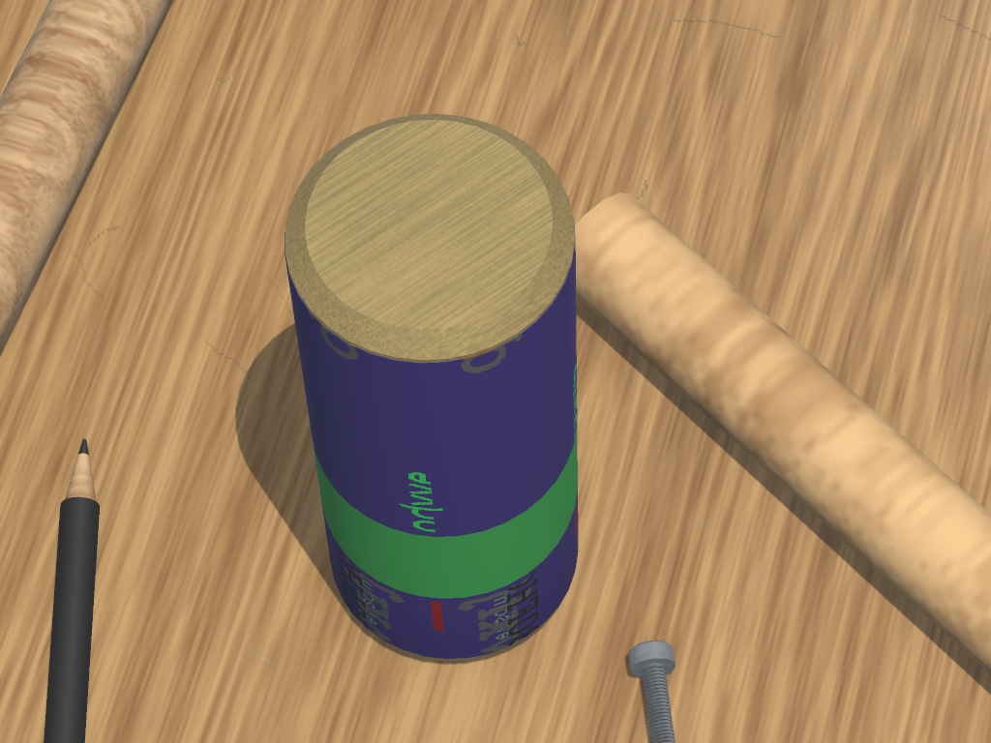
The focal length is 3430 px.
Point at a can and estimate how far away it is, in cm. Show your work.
Pixel: (440, 379)
Edge pixels: (305, 388), (576, 385)
Span in the image = √((576 - 305)² + (388 - 385)²) = 271 px
Actual span ≈ 5.2 cm
Distance = focal length × actual span / span in the image = 3430 × 5.2 / 271 = 65.8 cm
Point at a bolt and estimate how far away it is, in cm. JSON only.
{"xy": [653, 675], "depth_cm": 71.5}
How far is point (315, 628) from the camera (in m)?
0.730
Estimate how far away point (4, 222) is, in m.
0.754
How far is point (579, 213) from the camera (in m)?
0.780
